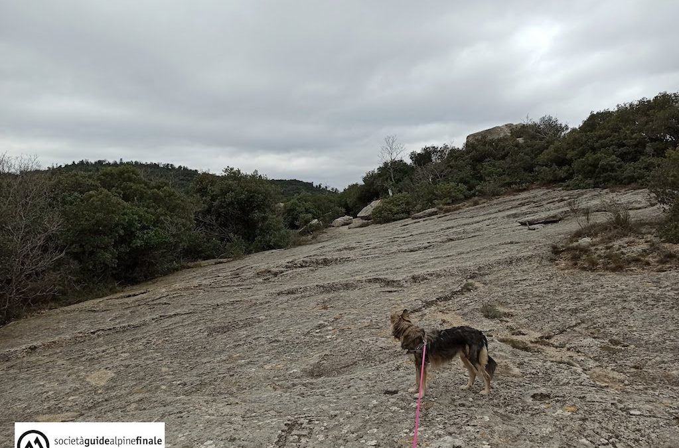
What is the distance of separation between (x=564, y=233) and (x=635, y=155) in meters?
14.4

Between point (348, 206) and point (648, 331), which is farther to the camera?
point (348, 206)

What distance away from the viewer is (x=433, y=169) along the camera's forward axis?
3853 centimetres

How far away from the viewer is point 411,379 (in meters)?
5.14

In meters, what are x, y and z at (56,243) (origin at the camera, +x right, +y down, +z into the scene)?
(-10.64, 0.72, 15.04)

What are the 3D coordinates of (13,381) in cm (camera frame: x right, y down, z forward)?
(-588, 284, 723)

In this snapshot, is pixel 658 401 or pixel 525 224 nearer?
pixel 658 401

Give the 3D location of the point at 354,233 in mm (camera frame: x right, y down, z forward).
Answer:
(970, 661, 26594)

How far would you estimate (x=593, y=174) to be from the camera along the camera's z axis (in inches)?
886

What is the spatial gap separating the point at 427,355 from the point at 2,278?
42.3ft

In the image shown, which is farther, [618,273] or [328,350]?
[618,273]

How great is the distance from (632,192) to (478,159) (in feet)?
60.6

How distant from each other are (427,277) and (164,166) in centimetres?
7851

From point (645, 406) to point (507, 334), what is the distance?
2.56 meters

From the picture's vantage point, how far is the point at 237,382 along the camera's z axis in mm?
6086

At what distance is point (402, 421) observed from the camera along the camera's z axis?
4.19 meters

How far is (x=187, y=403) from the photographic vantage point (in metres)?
5.41

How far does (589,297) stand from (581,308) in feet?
1.82

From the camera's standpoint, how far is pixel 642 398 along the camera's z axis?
4211 mm

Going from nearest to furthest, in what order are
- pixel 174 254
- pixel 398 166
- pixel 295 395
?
1. pixel 295 395
2. pixel 174 254
3. pixel 398 166

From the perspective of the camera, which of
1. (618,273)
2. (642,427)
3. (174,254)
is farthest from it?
(174,254)

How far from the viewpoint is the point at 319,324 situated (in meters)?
8.21

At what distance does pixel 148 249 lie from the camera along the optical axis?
669 inches
